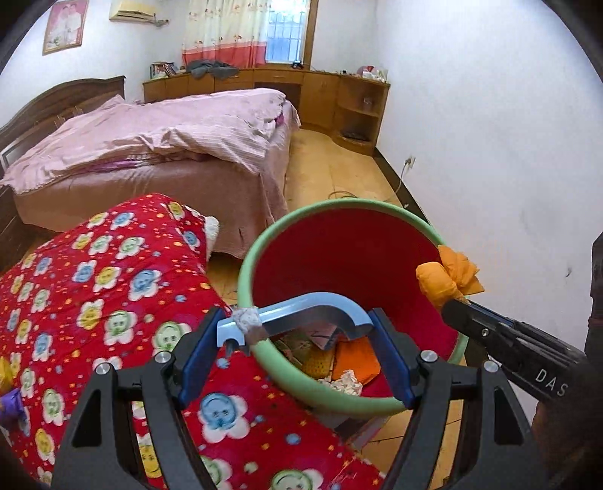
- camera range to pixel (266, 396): 5.3 in
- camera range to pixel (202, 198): 26.8 in
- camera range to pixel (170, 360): 2.7 in
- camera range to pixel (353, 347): 14.4 in
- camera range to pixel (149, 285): 7.5 in
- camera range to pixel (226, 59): 87.5 in
